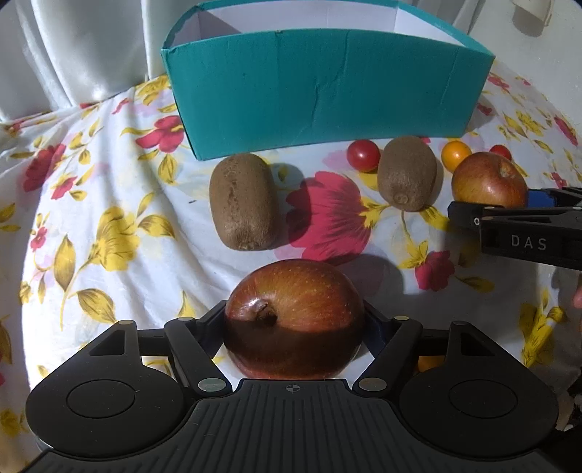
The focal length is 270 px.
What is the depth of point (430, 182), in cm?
17.9
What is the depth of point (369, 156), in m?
0.200
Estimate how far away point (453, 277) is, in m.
0.170
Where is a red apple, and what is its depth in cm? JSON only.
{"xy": [294, 309], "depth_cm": 10.8}
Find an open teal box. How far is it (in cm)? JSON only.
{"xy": [327, 91], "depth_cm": 18.2}
